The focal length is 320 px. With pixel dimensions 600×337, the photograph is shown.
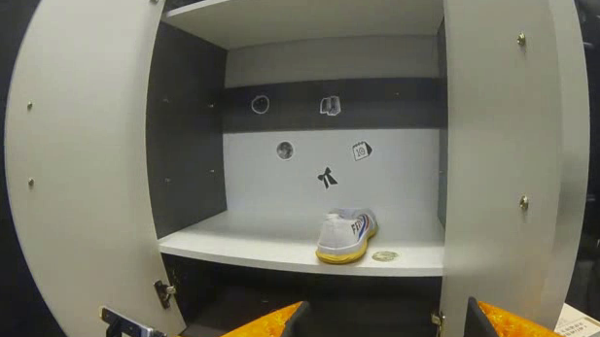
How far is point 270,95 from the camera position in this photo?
695mm

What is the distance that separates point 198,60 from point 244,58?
13.2 centimetres

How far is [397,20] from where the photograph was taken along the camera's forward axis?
0.515 m

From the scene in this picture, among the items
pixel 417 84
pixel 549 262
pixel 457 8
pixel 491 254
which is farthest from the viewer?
pixel 417 84

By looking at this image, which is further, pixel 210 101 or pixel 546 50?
pixel 210 101

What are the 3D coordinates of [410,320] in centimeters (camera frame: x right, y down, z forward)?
(18.3, 31.7, 47.8)

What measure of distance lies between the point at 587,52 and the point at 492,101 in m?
1.046

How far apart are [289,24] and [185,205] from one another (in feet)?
1.471

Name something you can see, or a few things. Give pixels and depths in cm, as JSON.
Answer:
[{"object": "shoe cabinet", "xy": [307, 4], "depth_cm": 46.6}]

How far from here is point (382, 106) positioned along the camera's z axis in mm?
624

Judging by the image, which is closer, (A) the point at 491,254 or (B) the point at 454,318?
(A) the point at 491,254

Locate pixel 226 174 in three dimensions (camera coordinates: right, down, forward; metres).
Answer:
(-0.182, 0.015, 0.748)

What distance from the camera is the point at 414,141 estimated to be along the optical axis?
0.612 meters

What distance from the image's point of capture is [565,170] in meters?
0.092

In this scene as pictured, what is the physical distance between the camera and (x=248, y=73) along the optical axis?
0.708 meters

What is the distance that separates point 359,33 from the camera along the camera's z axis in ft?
1.967

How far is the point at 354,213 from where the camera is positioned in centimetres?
49.8

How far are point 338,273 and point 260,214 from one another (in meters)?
0.347
